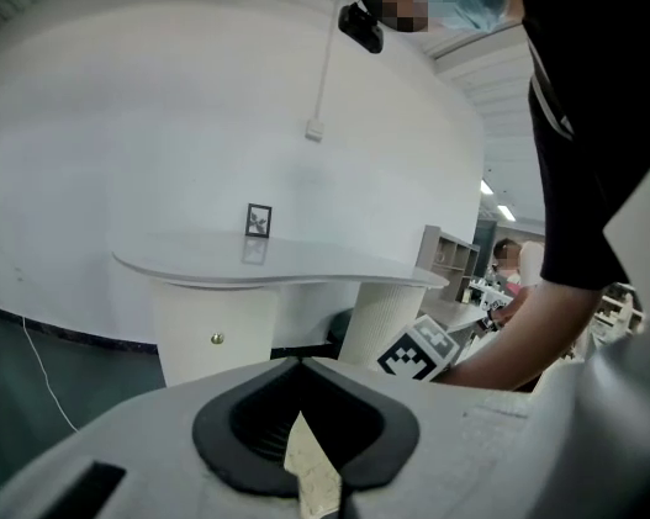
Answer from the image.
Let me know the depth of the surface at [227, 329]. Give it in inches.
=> ~14.4 in
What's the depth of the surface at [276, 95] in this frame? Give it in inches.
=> ~29.2 in
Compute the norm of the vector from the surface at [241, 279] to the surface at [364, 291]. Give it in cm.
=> ~62.6 cm
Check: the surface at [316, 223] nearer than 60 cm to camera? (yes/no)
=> no
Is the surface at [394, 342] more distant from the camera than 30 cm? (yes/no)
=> no
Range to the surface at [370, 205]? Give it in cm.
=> ~112.7 cm
